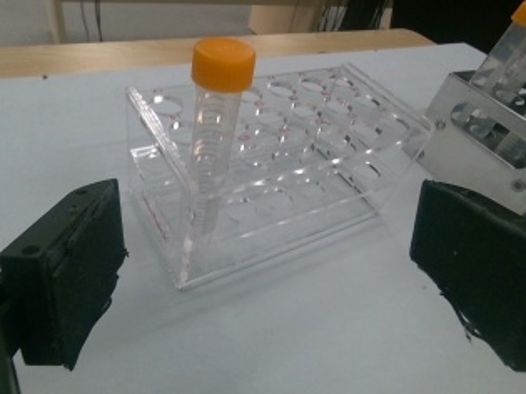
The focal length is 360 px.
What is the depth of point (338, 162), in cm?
18.0
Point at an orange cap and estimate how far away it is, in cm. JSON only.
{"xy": [224, 55], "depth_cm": 11.4}
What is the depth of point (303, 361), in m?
0.173
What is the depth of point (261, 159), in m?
0.164
